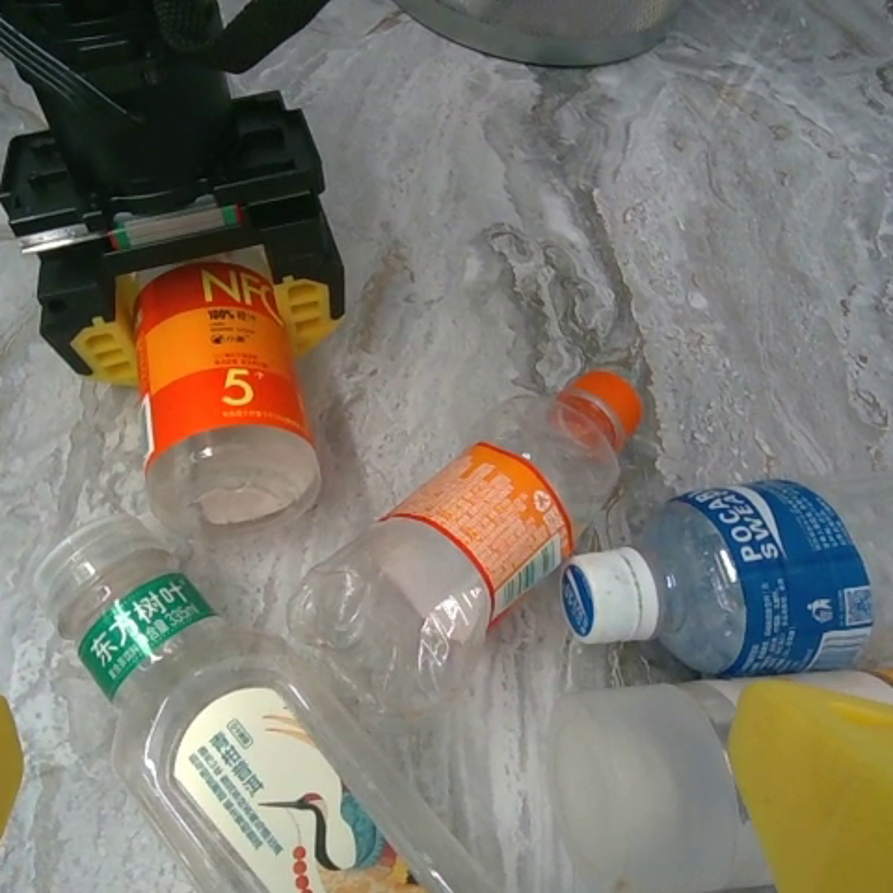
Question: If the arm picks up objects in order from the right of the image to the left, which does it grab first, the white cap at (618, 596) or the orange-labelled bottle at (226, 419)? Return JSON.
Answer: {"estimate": "the white cap"}

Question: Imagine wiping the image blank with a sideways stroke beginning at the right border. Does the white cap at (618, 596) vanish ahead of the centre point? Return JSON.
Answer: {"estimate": "yes"}

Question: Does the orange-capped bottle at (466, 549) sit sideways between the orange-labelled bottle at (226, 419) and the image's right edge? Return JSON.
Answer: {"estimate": "yes"}

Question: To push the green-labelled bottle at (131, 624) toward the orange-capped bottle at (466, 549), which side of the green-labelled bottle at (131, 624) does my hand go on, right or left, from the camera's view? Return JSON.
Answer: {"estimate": "left"}

